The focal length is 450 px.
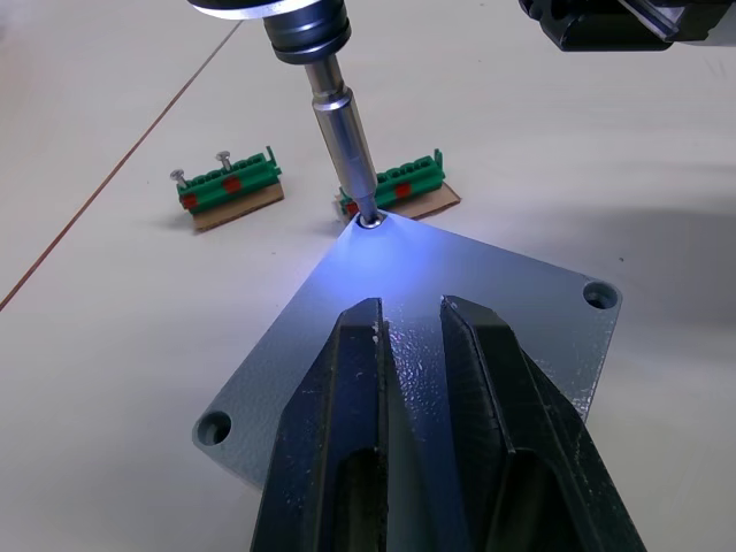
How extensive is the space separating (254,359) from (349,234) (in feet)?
0.146

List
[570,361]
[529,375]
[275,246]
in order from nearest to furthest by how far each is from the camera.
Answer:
[529,375], [570,361], [275,246]

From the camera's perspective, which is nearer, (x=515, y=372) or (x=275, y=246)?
(x=515, y=372)

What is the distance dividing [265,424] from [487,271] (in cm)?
6.5

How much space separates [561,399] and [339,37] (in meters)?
0.074

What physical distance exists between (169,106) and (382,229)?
23.7cm

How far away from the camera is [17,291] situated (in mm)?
211

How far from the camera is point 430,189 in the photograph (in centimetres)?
20.6

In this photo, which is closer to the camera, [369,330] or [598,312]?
[369,330]

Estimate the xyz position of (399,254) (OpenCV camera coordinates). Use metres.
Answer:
(0.008, -0.006, 0.124)

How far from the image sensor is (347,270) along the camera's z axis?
123 mm

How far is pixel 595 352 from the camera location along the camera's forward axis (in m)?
0.100

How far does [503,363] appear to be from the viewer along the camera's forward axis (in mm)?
72

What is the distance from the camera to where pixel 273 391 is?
10.1cm

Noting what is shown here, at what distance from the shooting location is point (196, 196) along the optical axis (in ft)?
0.692

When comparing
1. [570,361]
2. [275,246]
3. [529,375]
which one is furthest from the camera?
[275,246]

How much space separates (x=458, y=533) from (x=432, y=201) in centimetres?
15.3

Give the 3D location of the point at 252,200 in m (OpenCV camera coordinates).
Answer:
(-0.057, -0.037, 0.222)

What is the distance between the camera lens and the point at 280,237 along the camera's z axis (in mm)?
211

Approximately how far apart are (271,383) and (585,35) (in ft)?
0.361

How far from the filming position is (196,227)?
0.220 meters

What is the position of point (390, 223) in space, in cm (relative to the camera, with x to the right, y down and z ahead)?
(0.6, -1.5, 13.1)

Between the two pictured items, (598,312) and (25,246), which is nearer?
(598,312)
